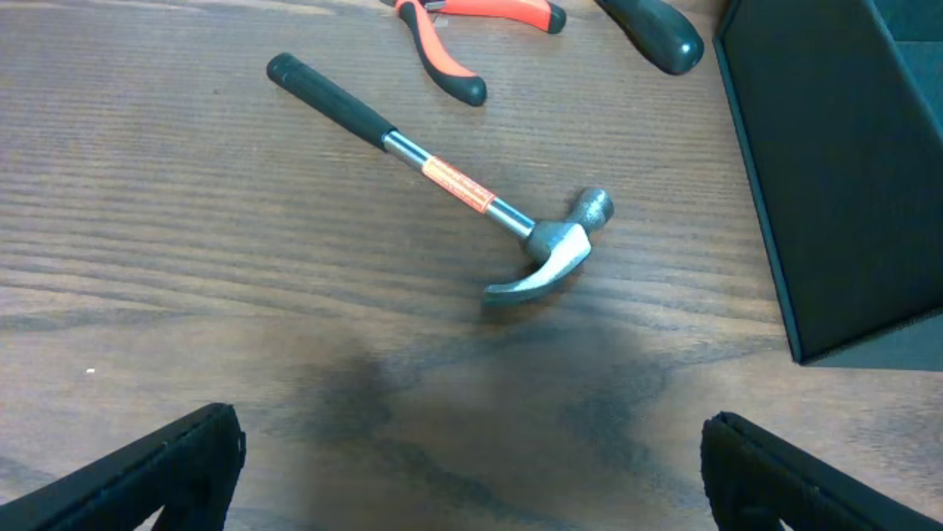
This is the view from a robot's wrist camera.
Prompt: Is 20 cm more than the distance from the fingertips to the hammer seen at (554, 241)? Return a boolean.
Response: true

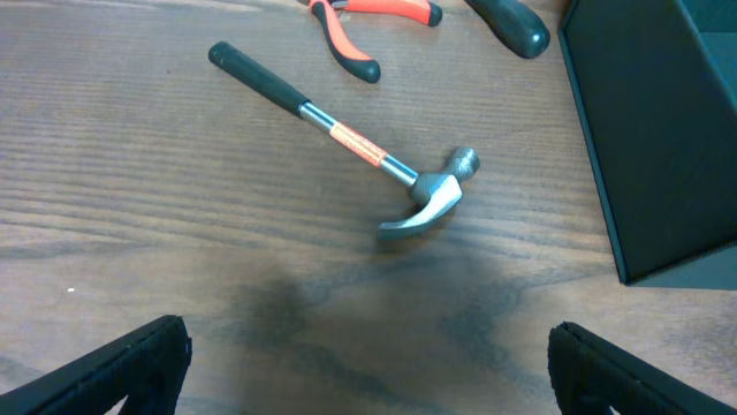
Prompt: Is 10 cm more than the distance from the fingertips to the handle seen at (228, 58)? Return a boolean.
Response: false

